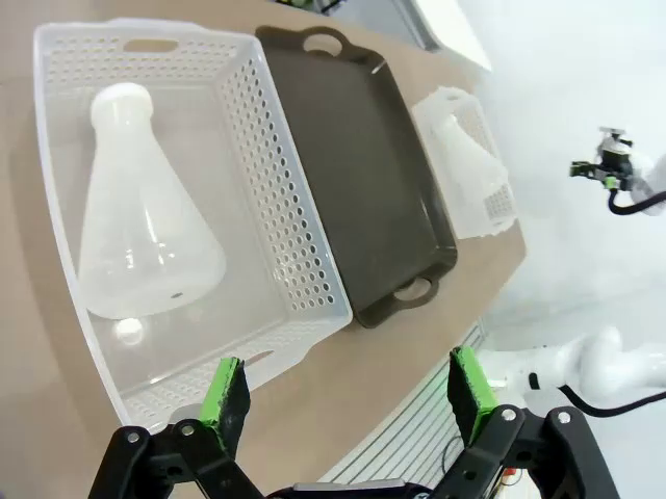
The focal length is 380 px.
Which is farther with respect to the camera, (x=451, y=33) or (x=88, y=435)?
(x=451, y=33)

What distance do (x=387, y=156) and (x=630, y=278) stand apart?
1.415 meters

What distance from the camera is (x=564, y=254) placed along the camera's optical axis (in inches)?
56.53

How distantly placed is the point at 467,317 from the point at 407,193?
257mm

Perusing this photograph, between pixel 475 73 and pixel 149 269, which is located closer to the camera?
pixel 149 269

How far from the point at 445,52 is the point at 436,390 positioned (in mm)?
984

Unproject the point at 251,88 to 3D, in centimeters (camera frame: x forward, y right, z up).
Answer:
(33.3, -7.8, 16.0)

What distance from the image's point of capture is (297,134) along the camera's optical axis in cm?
43.4

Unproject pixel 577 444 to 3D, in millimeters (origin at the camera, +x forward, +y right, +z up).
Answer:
(74, 63, -49)

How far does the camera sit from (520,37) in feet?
3.932

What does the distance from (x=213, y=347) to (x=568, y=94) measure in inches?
59.86

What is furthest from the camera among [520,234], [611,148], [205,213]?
[520,234]

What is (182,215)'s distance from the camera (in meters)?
0.237

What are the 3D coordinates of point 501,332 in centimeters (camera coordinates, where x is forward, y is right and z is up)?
(175.7, 85.2, -38.8)

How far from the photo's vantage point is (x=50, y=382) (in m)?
0.209

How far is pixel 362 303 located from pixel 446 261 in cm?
21.0

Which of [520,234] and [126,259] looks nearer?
[126,259]

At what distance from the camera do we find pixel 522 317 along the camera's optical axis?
165.6 centimetres

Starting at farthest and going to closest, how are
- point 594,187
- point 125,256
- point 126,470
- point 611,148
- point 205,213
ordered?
point 594,187
point 611,148
point 205,213
point 125,256
point 126,470

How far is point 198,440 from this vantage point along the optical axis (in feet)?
0.286

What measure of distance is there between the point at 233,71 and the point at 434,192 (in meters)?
0.385

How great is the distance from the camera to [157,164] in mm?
243

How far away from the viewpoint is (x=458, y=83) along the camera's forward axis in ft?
2.870
